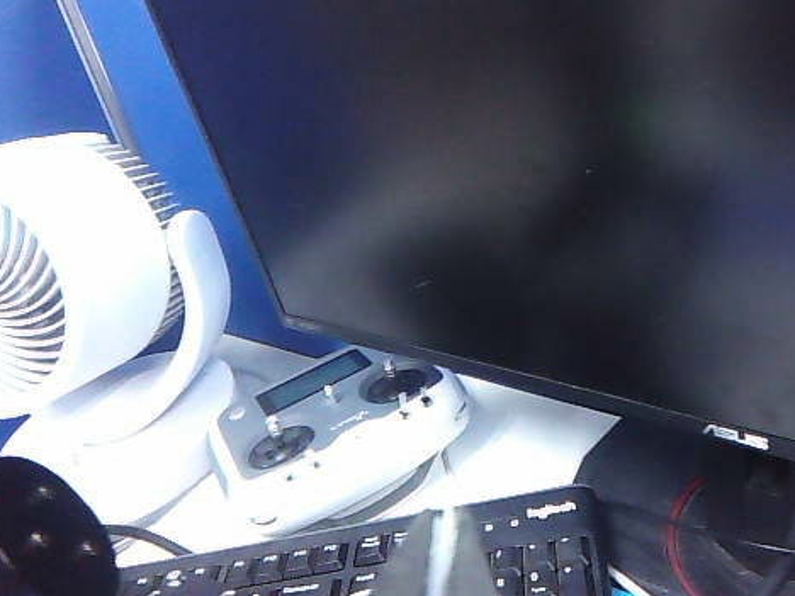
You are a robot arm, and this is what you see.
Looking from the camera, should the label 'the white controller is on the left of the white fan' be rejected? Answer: yes
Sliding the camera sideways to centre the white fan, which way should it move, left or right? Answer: left
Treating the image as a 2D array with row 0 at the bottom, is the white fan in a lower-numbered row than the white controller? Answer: no
